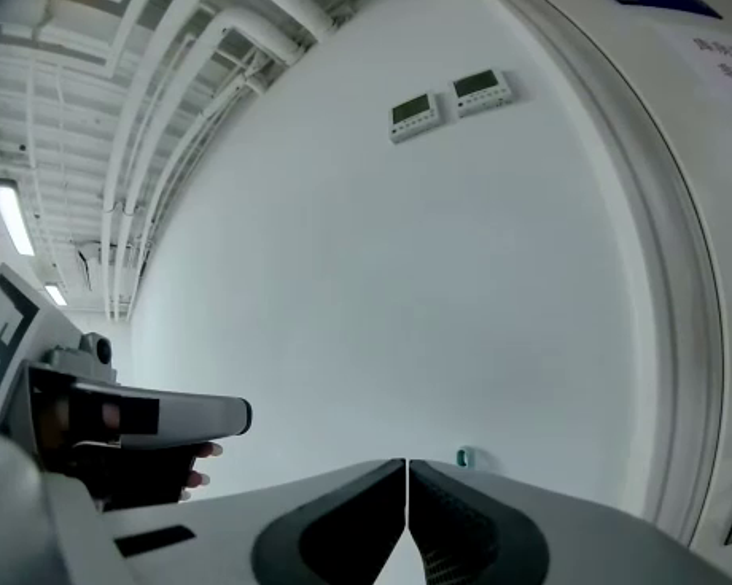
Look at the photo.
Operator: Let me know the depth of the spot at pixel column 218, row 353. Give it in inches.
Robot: 26.4 inches
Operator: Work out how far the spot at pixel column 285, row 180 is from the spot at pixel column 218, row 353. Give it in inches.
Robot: 20.2 inches
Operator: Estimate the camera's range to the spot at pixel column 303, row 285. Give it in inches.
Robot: 18.1 inches
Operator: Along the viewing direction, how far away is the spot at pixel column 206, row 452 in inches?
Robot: 5.3 inches
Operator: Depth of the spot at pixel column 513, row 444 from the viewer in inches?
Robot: 8.0 inches
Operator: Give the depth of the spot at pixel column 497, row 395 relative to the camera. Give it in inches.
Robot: 9.0 inches
